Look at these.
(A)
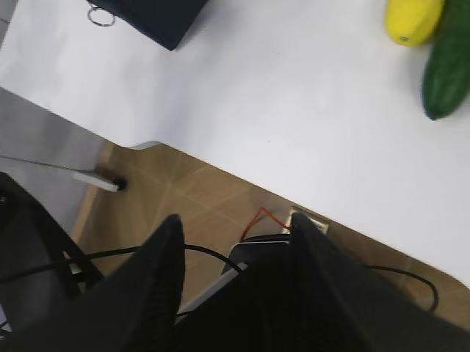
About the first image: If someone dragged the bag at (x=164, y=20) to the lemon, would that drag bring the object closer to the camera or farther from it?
Closer
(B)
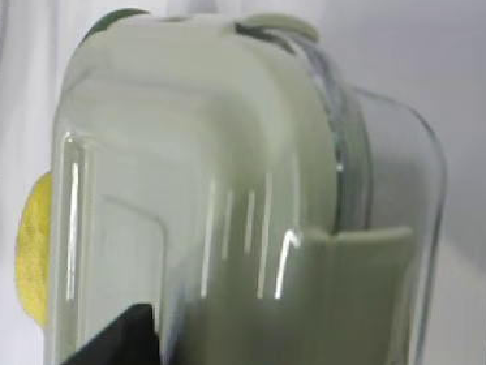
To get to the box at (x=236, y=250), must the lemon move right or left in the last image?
Right
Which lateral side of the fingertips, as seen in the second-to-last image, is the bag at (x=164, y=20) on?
Left
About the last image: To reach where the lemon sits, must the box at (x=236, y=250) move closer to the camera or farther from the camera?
Farther
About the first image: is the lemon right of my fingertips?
Yes
